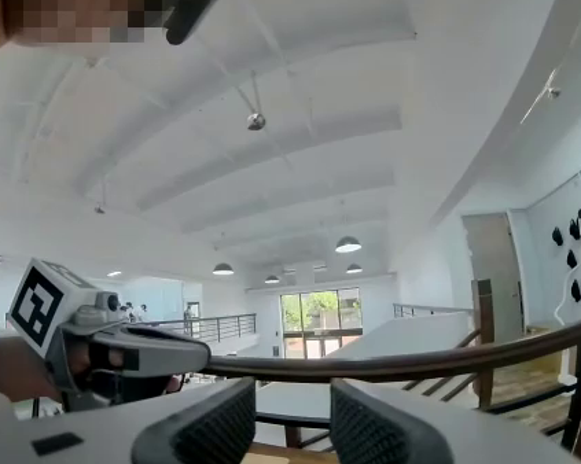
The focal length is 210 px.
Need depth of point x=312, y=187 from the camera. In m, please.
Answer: 4.274
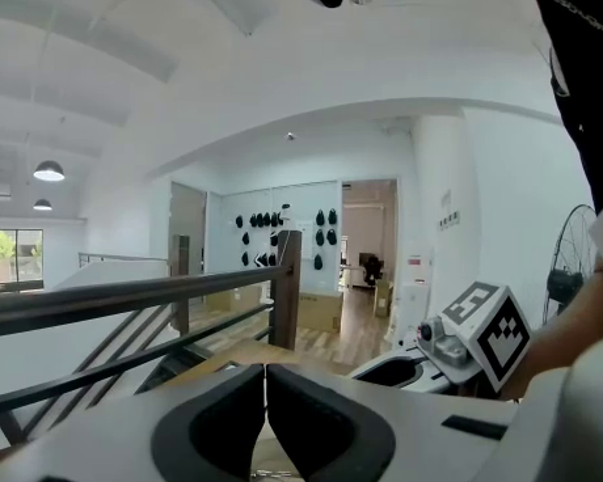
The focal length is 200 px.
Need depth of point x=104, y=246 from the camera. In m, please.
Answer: 2.930
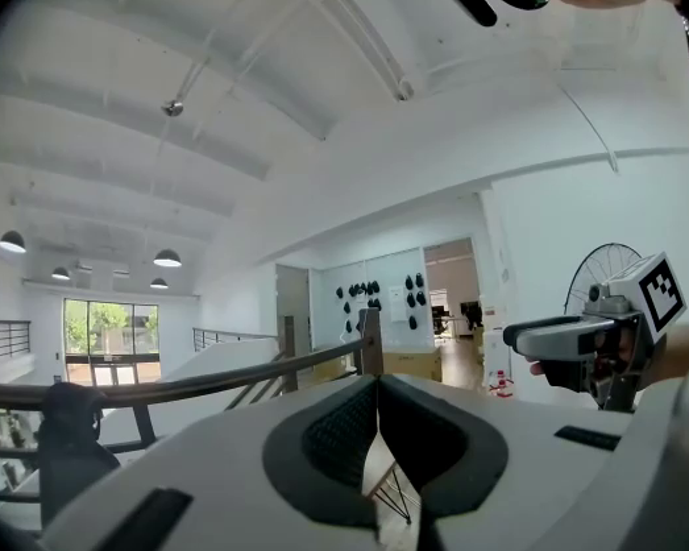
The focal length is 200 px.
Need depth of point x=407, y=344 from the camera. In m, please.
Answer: 3.312
